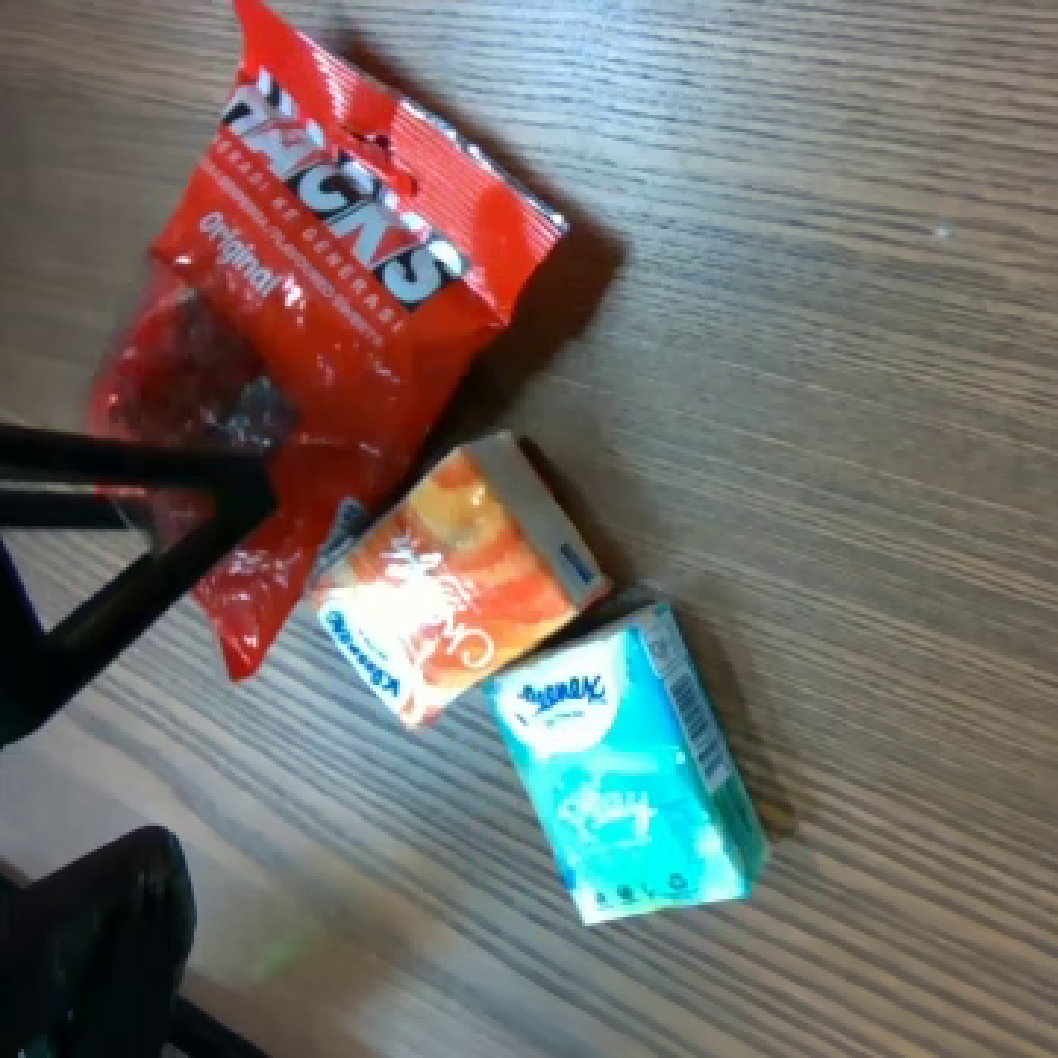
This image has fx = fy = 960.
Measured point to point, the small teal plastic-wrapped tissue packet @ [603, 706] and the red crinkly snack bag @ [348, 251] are 0.13 m apart.
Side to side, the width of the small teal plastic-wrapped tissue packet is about 0.05 m.
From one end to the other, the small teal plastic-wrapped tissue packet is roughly 0.07 m.
